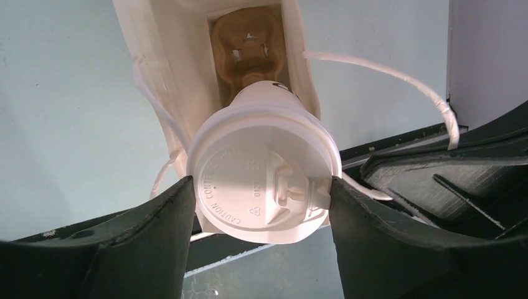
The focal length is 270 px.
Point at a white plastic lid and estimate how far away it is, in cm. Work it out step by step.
Pixel: (264, 162)
Edges: (211, 116), (318, 227)
Size in pixels = sqrt((318 - 211)^2 + (227 - 116)^2) = 154 px
Real size: about 8.3 cm
Distance from the camera = focal length * real size / size in pixels = 270 * 8.3 / 154 = 14.6 cm
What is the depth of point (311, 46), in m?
0.494
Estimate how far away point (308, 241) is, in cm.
58.8
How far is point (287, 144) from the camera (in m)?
0.133
